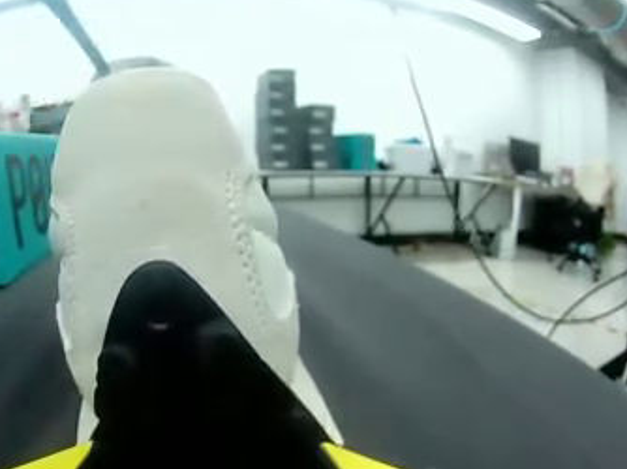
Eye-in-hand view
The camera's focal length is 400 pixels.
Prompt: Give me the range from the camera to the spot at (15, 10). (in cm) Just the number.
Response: 229

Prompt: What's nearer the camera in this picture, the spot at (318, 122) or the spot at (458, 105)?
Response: spot at (318, 122)

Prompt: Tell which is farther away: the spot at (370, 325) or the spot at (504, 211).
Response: spot at (504, 211)

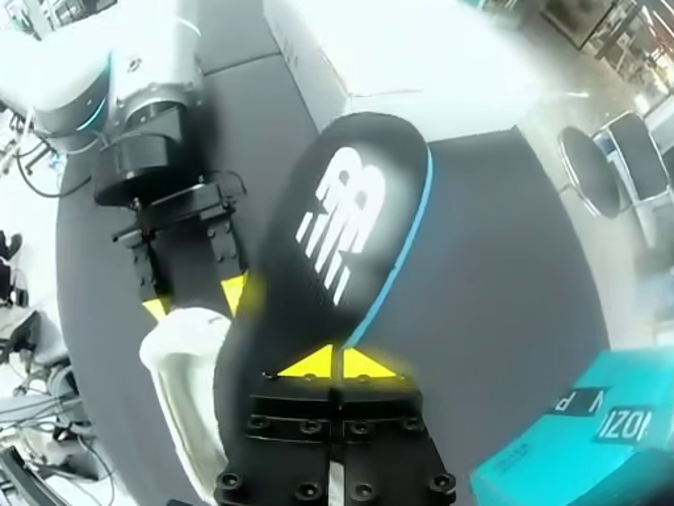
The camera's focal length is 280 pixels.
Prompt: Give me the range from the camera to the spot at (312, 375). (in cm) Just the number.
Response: 9

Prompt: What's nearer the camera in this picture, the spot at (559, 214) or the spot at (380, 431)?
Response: spot at (380, 431)

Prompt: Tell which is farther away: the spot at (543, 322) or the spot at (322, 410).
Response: spot at (543, 322)

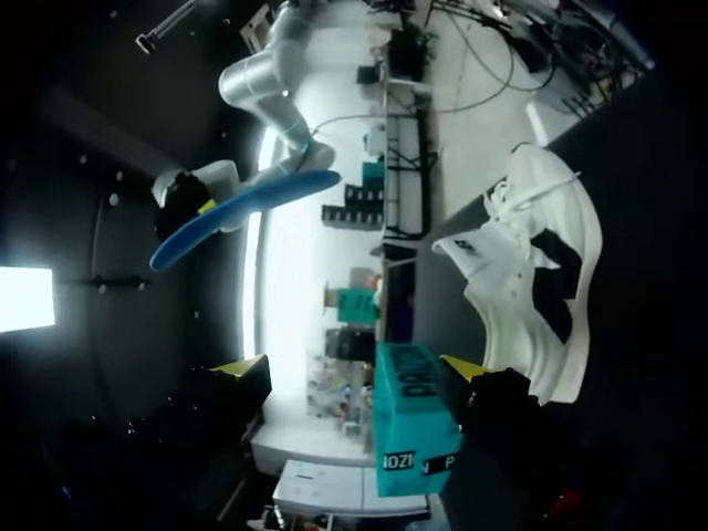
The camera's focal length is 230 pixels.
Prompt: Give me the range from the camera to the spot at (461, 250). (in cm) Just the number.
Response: 17

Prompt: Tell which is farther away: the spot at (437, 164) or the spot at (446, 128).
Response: spot at (437, 164)

